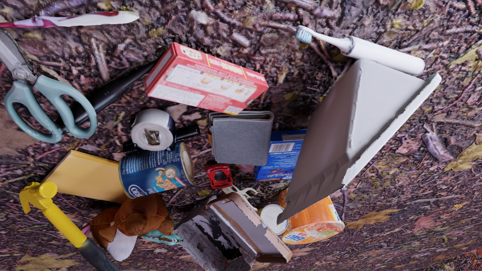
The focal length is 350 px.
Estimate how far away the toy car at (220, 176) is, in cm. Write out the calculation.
Edge pixels: (214, 160), (214, 189)
True size across the line of sight ~ 5.9 cm
Size in the image = 189 - 160 = 29 px
Depth = focal length * true size / size in the image = 350 * 5.9 / 29 = 71.2 cm
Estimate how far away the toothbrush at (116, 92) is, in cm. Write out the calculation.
Edge pixels: (55, 122), (167, 47)
True size across the line of sight ~ 17.6 cm
Size in the image = sqrt((167 - 55)**2 + (122 - 47)**2) = 135 px
Depth = focal length * true size / size in the image = 350 * 17.6 / 135 = 45.6 cm
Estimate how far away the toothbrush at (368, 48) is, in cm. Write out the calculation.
Edge pixels: (296, 30), (423, 68)
True size across the line of sight ~ 18.0 cm
Size in the image = sqrt((423 - 296)**2 + (68 - 30)**2) = 133 px
Depth = focal length * true size / size in the image = 350 * 18.0 / 133 = 47.4 cm
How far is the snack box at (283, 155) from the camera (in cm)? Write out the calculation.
Edge pixels: (305, 129), (255, 180)
True size across the line of sight ~ 14.1 cm
Size in the image = sqrt((305 - 255)**2 + (180 - 129)**2) = 71 px
Depth = focal length * true size / size in the image = 350 * 14.1 / 71 = 69.5 cm
